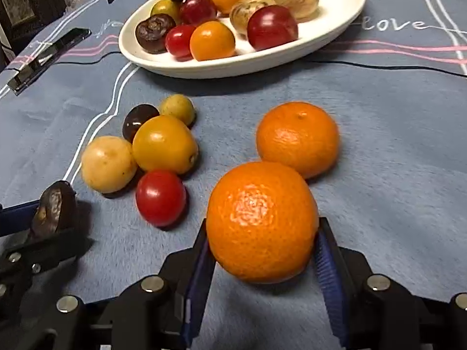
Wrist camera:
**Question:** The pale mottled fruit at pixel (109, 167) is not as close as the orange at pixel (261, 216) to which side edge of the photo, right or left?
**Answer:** Right

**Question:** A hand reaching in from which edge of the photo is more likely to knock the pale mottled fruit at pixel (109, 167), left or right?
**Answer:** Left

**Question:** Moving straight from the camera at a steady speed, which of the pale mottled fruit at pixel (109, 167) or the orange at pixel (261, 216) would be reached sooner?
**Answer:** The orange

